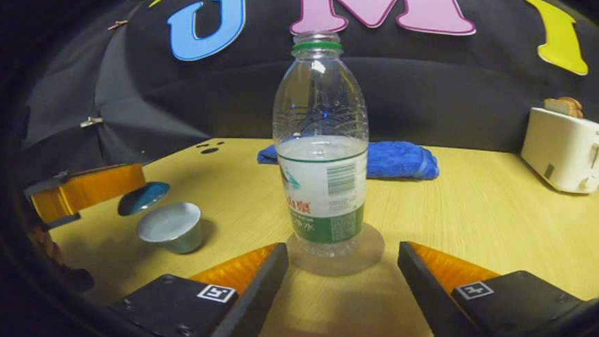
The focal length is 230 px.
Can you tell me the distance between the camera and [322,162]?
143 millimetres

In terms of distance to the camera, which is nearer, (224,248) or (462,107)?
(224,248)

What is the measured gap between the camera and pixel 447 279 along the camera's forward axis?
81mm

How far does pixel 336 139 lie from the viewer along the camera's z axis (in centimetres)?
13.7

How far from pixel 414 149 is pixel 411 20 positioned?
1.102ft

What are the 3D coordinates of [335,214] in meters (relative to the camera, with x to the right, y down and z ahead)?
(0.027, 0.040, 0.162)

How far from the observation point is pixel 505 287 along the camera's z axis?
49 mm

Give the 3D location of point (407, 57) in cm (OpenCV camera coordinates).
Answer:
(23.0, -28.9, 39.1)

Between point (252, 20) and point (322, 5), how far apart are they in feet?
0.608

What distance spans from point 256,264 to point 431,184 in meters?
0.301

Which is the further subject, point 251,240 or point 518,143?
point 518,143

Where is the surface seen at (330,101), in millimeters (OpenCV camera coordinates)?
(18, -47, 129)

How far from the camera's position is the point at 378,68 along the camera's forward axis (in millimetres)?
432

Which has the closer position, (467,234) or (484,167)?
(467,234)

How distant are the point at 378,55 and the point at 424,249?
0.472 meters

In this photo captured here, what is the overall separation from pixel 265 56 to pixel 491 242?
60.6 cm

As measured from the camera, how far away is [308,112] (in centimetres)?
13.3

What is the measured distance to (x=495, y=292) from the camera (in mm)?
50

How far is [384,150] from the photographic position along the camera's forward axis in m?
0.404

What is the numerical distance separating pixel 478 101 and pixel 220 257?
1.983 ft

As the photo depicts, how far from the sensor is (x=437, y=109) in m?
0.426

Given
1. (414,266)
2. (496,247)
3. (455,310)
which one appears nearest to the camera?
(455,310)

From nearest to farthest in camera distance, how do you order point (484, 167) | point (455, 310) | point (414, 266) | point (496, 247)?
point (455, 310)
point (414, 266)
point (496, 247)
point (484, 167)
